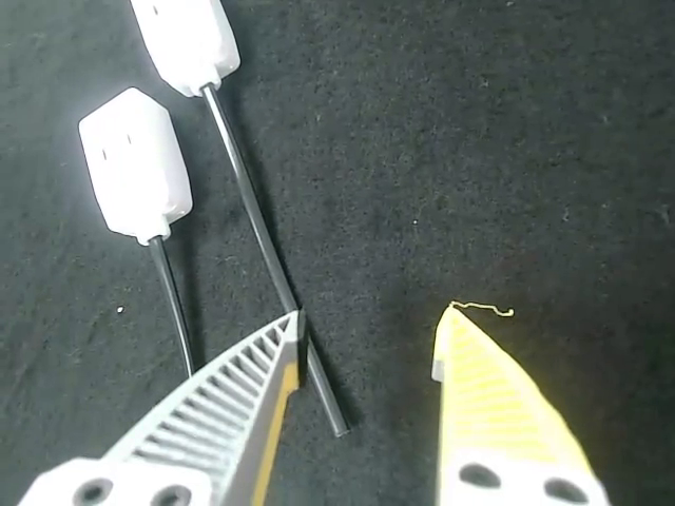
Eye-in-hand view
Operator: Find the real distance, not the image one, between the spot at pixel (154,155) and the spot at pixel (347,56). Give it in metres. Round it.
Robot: 0.08
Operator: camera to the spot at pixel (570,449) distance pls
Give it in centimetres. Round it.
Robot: 8
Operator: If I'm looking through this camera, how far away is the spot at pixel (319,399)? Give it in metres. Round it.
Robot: 0.15
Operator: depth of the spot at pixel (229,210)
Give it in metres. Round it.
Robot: 0.17
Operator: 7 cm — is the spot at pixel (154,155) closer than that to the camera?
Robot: no
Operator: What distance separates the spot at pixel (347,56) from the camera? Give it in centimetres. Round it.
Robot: 17
